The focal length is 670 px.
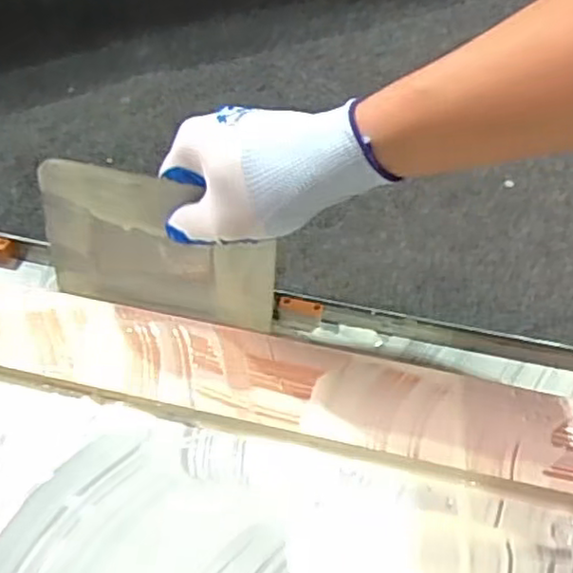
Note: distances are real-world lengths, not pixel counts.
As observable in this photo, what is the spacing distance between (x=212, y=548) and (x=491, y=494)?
0.172 m

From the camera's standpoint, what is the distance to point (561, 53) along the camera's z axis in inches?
11.62

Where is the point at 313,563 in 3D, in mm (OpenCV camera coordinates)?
(16, 161, 387)

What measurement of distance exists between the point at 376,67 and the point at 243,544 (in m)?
0.518

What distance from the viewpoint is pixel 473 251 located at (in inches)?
21.87

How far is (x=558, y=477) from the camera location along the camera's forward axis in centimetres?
40.6

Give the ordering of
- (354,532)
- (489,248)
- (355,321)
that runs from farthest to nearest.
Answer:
1. (489,248)
2. (355,321)
3. (354,532)

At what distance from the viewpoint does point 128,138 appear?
0.615 m

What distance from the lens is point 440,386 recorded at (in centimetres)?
44.2

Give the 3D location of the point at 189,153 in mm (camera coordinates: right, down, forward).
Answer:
(-57, -78, 390)

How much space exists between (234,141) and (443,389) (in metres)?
0.210

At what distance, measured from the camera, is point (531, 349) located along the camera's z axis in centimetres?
47.6

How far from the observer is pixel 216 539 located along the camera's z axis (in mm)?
393

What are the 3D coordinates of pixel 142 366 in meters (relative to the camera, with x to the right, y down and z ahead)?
(-0.097, 0.054, 0.449)

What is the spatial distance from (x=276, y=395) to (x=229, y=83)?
38.6 centimetres

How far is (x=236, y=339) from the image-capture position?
18.27 inches

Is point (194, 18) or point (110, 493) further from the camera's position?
point (194, 18)

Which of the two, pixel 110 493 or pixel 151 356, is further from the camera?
pixel 151 356

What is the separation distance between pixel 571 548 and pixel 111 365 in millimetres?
308

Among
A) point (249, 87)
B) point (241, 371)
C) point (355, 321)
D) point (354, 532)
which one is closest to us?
point (354, 532)

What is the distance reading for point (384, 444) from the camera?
41.9cm

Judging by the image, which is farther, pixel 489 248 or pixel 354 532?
pixel 489 248

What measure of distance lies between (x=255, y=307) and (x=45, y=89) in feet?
1.207
